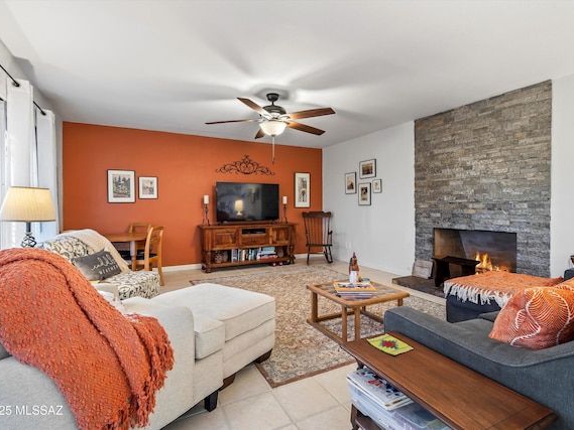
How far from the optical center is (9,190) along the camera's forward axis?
2428mm

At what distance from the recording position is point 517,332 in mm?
1186

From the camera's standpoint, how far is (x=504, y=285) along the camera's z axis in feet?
8.31

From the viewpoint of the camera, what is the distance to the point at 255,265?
604 centimetres

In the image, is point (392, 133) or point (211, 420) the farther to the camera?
point (392, 133)

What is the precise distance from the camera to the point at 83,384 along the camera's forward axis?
40.5 inches

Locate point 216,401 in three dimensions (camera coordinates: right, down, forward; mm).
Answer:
(-401, 1068, 1802)

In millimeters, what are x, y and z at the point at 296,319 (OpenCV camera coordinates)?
(94, 1042, 3098)

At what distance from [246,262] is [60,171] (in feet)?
10.3

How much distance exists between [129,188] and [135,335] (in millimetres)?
4618

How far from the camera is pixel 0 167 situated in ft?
9.51

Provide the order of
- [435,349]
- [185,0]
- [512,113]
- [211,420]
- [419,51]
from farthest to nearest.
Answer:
[512,113], [419,51], [185,0], [211,420], [435,349]

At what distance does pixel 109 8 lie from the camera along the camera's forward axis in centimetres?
211

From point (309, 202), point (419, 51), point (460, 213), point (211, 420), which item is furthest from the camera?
point (309, 202)

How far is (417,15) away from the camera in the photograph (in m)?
2.11

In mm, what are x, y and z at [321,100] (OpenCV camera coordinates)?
(427, -1415, 3833)

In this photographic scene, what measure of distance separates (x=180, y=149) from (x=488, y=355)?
18.0 feet

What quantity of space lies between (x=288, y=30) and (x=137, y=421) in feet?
8.20

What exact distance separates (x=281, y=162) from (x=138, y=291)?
13.9 ft

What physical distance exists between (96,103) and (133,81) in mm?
1062

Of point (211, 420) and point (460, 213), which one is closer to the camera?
point (211, 420)

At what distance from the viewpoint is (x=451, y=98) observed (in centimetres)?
376

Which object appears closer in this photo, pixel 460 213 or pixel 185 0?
pixel 185 0
